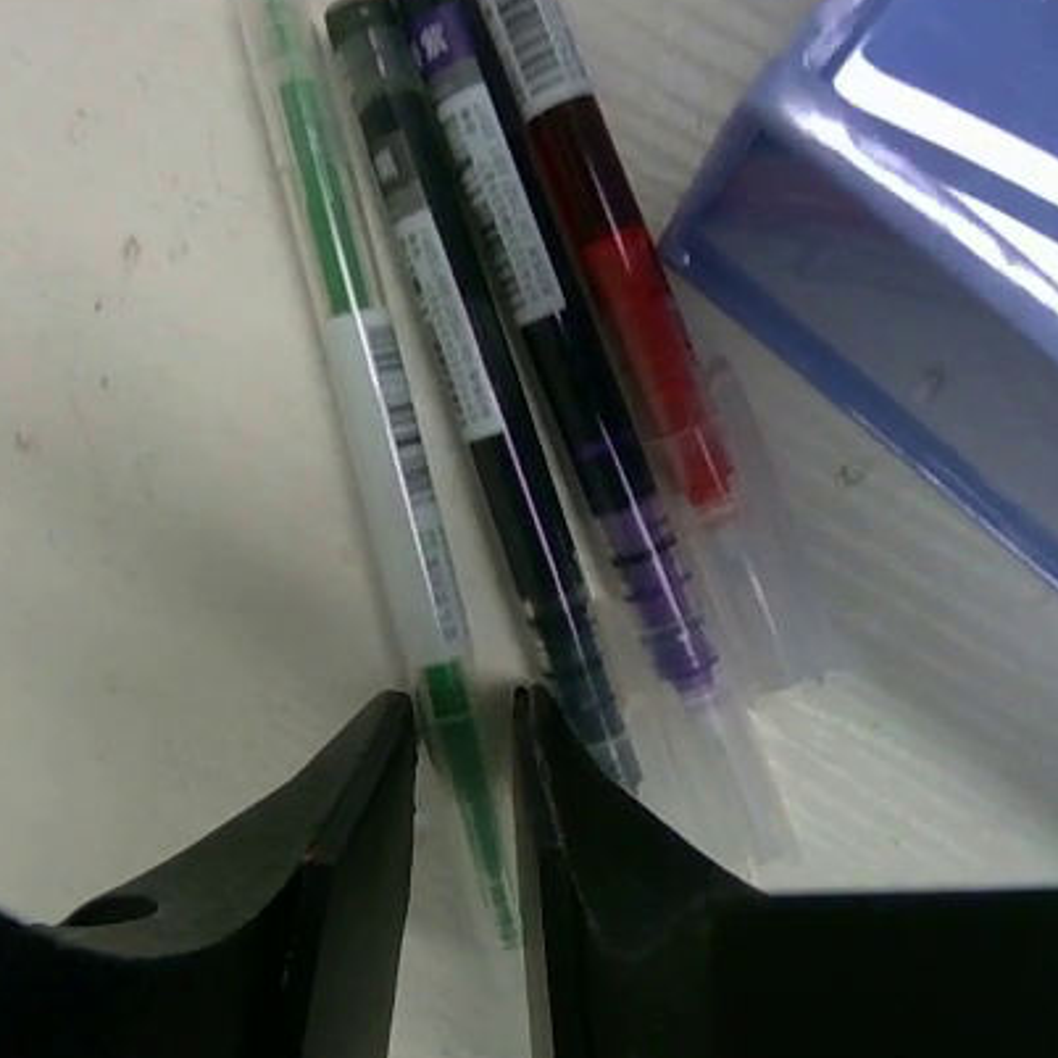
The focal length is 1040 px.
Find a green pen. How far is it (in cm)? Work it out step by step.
Pixel: (280, 43)
Edge pixels: (349, 448), (418, 430)
Apparent size = sqrt((418 - 349)^2 + (448 - 430)^2) = 71 px
Real size ≈ 1.0 cm
Depth = focal length * real size / apparent size = 1040 * 1.0 / 71 = 14.6 cm
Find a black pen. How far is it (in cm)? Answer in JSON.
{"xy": [409, 156], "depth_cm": 13.5}
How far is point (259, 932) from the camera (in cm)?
7.2
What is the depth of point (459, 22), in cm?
13.1
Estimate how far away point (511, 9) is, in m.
0.132
